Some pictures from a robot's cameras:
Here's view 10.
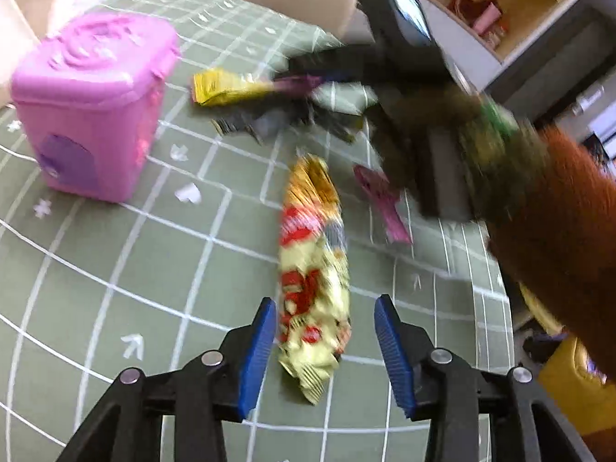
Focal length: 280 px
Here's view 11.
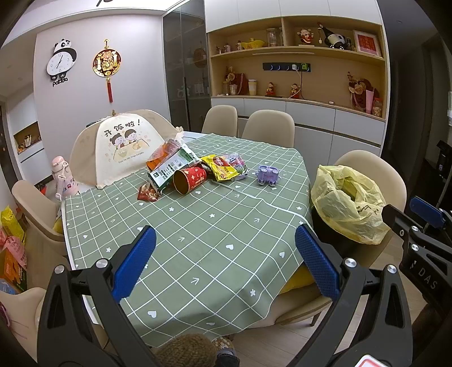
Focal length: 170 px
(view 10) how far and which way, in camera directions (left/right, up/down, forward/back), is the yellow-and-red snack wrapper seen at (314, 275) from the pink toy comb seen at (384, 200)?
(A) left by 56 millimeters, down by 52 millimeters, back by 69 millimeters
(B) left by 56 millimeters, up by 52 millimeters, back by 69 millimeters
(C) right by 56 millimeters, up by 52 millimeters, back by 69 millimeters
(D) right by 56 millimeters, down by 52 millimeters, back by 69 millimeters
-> A
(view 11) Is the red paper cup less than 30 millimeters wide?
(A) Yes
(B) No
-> B
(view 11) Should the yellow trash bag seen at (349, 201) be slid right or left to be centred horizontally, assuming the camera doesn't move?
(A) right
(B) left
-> B
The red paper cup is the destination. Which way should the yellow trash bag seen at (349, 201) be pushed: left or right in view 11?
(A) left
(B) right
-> A
